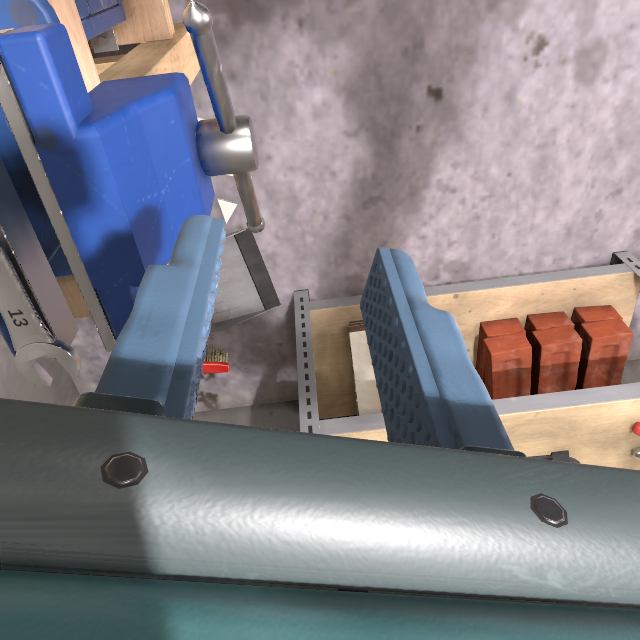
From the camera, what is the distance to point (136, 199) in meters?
0.236

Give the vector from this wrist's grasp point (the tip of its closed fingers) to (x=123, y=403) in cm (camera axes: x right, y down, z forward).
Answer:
(-2.2, 2.8, -7.4)

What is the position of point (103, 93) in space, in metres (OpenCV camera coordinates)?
(-0.103, -0.108, 0.255)

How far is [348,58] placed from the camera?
1.121m

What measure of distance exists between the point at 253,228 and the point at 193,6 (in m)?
0.154

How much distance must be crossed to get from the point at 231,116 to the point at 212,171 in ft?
0.105

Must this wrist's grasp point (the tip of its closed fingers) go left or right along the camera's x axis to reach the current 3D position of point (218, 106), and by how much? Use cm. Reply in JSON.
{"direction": "left", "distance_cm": 4.3}

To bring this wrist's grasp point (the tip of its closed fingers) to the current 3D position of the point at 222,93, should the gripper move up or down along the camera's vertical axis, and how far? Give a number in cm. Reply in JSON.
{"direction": "up", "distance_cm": 9.2}

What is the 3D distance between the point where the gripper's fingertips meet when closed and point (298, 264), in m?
1.253

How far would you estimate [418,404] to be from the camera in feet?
0.333

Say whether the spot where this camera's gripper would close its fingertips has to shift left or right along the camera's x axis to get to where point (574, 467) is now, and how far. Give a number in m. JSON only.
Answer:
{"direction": "right", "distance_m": 0.042}

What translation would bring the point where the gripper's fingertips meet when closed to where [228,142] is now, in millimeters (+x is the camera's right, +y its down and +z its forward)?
(-41, -77, 127)

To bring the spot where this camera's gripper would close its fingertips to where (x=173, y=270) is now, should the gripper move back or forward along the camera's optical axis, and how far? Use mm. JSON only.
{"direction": "back", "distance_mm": 37}

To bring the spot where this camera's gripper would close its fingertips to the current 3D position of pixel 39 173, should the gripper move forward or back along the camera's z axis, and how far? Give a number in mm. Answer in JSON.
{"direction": "forward", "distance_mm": 65}

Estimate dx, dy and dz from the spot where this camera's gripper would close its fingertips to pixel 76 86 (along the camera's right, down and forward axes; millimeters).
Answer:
(-90, -77, 62)

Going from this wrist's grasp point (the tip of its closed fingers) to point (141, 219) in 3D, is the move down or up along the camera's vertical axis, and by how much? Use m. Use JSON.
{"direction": "up", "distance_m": 0.029}

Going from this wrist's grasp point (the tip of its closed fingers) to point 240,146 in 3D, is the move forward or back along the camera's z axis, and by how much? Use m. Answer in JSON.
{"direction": "forward", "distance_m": 0.128}

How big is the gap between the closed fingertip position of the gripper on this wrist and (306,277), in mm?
1273

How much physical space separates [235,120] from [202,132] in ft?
0.061

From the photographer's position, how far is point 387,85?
1.156 m
